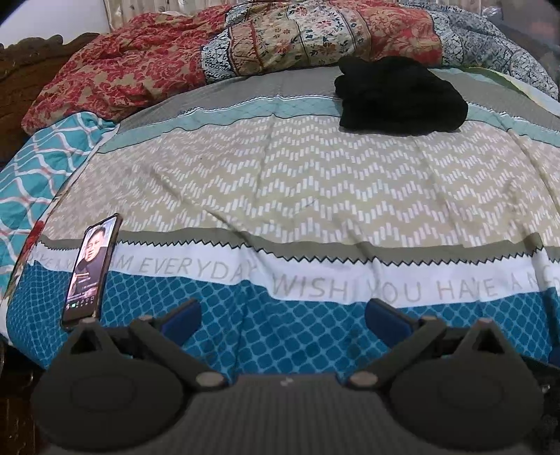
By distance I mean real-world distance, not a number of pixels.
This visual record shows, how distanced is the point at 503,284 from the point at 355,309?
0.465 ft

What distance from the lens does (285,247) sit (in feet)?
0.772

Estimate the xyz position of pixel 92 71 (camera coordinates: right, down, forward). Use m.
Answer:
(-0.640, -0.558, 0.539)

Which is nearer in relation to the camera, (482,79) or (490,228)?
(490,228)

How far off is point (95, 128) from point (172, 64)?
27.5 cm

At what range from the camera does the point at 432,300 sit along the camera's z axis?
18.2cm

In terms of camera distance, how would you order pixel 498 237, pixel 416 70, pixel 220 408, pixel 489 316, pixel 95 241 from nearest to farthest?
pixel 220 408
pixel 489 316
pixel 498 237
pixel 95 241
pixel 416 70

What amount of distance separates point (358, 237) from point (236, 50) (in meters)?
0.577

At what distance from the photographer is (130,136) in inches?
19.27

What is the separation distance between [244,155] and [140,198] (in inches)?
6.05

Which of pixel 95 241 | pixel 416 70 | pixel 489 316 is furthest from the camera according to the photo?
pixel 416 70

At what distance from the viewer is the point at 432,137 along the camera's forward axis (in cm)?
32.1

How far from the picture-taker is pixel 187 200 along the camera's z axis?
0.287 meters

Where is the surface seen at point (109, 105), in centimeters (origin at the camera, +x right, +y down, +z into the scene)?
(-50.6, -38.5, 54.2)

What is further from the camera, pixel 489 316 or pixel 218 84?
pixel 218 84

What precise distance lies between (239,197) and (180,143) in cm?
20.9

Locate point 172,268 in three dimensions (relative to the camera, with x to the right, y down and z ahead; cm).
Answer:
(-11.0, 2.7, 23.2)

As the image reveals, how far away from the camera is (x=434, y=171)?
0.275m

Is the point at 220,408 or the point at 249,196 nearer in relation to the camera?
the point at 220,408

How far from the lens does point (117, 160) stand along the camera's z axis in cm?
42.5

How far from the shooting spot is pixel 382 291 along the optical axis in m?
0.198

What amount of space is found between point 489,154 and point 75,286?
0.574 meters

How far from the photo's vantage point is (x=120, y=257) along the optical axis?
0.250m
